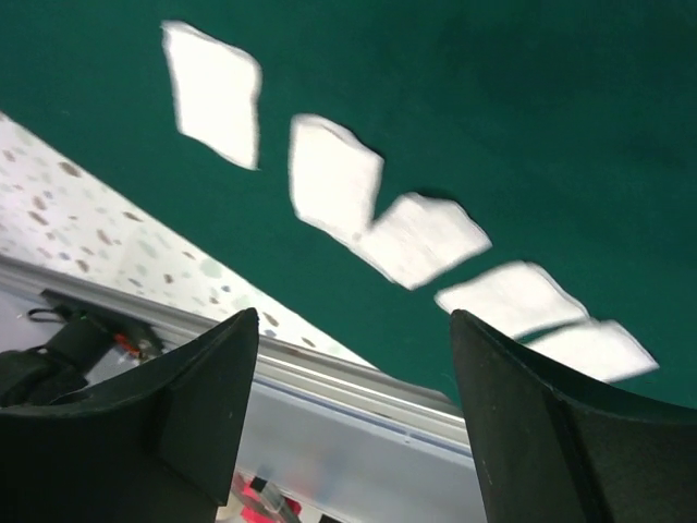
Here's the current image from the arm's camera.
* **nearest to cam (the spot at pixel (197, 274)|the spot at pixel (265, 100)):** The spot at pixel (265, 100).
* **3D distance between the spot at pixel (197, 274) and the spot at pixel (98, 197):** 4.0 inches.
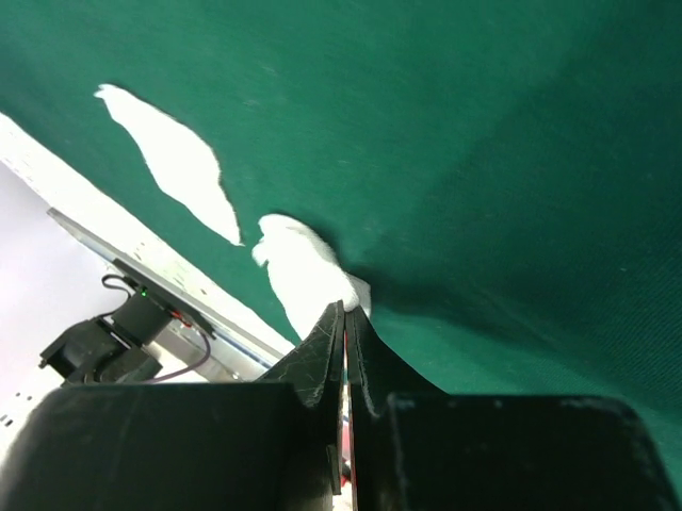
* **nearest to cam (the spot at pixel (46, 280)|the spot at pixel (281, 42)):** The spot at pixel (281, 42).
* **3D distance between the spot at pixel (444, 81) and the spot at pixel (666, 155):** 1.3 inches.
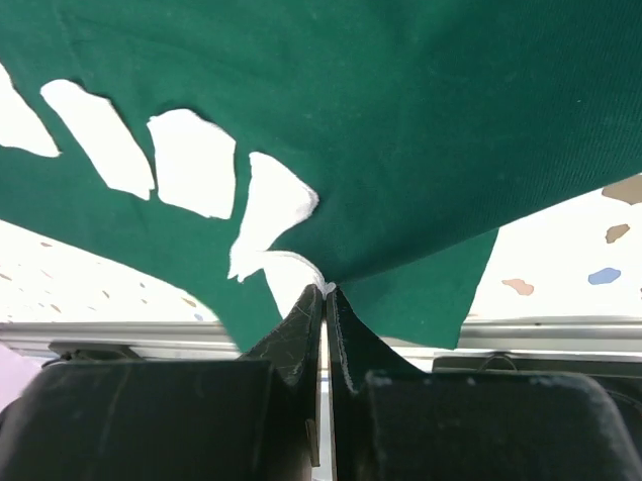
* **nearest to cam (the spot at pixel (135, 306)|the spot at pixel (9, 348)):** The spot at pixel (135, 306).
* **3D distance between the spot at pixel (435, 27) and the spot at pixel (492, 396):** 5.3 inches.
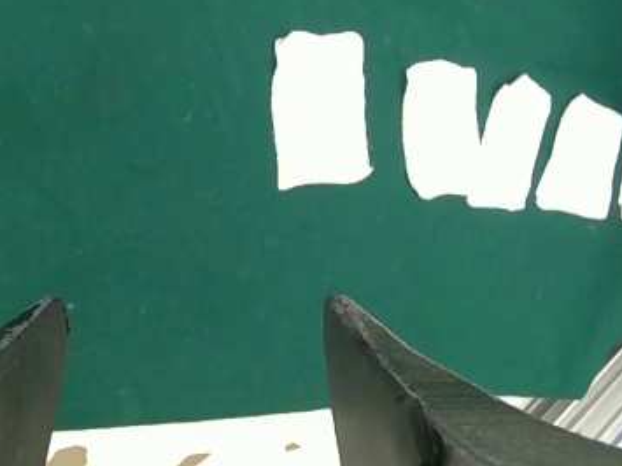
* **nearest to cam (the spot at pixel (58, 444)|the spot at pixel (580, 305)):** The spot at pixel (58, 444).
* **3D distance between the spot at pixel (58, 444) and the spot at pixel (580, 305):** 13.3 inches.
